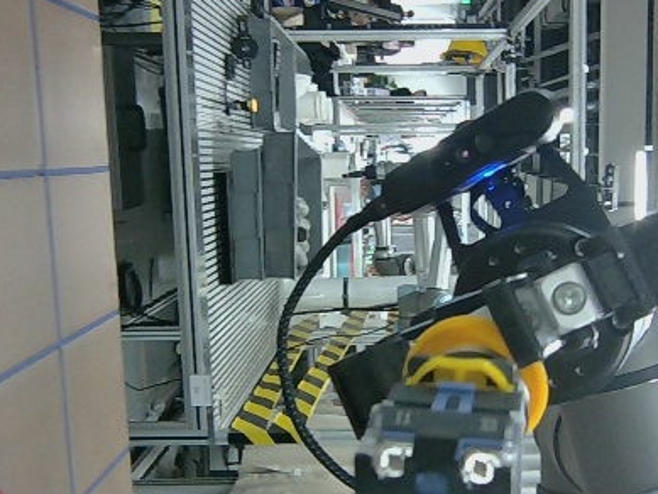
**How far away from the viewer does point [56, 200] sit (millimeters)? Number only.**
1160

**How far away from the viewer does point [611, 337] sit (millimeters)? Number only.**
318

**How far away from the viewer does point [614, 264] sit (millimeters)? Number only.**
267

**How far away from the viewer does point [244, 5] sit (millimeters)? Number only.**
2546

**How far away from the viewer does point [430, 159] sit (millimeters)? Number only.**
356

